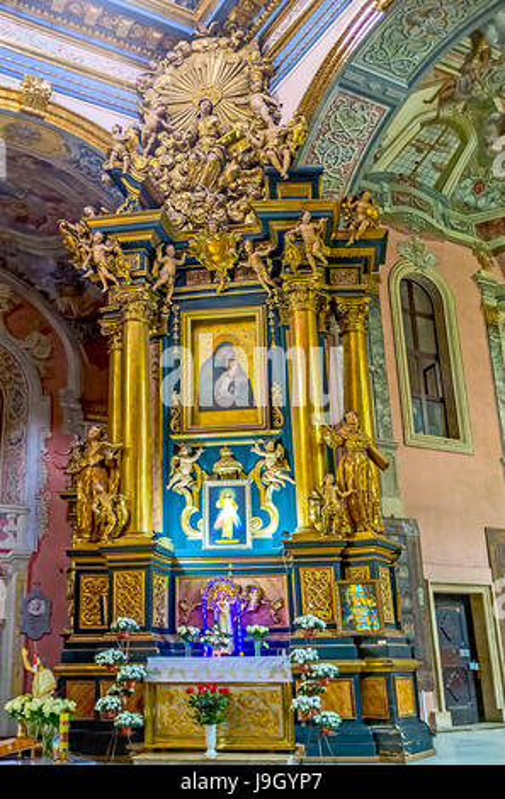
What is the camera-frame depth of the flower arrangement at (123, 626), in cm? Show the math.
Edge pixels: (134, 619), (118, 636)
Physical size across the line of sight ≈ 23.1 cm
Size in the image = √((134 − 118)² + (636 − 619)²) = 23 px
Focal length ≈ 840 px
Distance from the camera = focal length × physical size / size in the image = 840 × 23.1 / 23 = 843.7 cm
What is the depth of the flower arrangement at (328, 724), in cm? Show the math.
Edge pixels: (313, 722), (341, 722)
Physical size across the line of sight ≈ 23.1 cm
Size in the image = 341 − 313 = 28 px
Distance from the camera = focal length × physical size / size in the image = 840 × 23.1 / 28 = 693.0 cm
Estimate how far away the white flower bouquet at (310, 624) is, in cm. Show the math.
Edge pixels: (293, 625), (326, 625)
Physical size across the line of sight ≈ 30.9 cm
Size in the image = 326 − 293 = 33 px
Distance from the camera = focal length × physical size / size in the image = 840 × 30.9 / 33 = 786.5 cm
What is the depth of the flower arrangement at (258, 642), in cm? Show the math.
Edge pixels: (257, 624), (257, 656)
Physical size across the line of sight ≈ 30.8 cm
Size in the image = 656 − 624 = 32 px
Distance from the camera = focal length × physical size / size in the image = 840 × 30.8 / 32 = 808.5 cm
